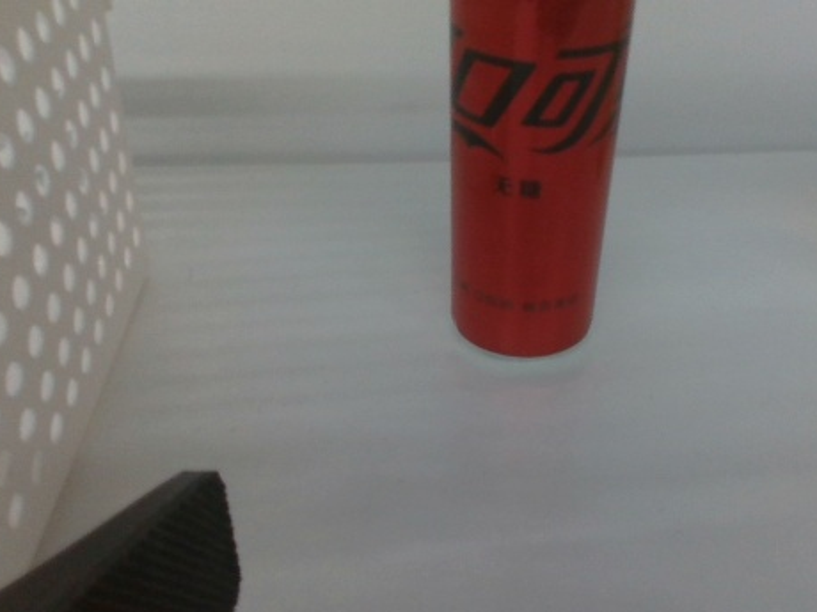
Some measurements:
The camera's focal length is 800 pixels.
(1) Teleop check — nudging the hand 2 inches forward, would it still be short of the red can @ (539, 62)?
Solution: Yep
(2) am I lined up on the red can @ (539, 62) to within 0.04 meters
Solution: Nope
